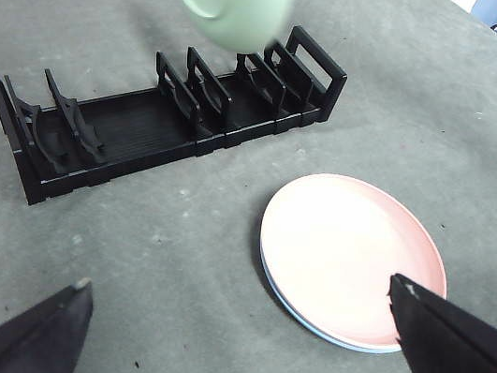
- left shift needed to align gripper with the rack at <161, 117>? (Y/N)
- Y
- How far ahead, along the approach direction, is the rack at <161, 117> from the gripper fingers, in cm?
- It's 43.3cm.
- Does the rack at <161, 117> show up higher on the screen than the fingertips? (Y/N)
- Y.
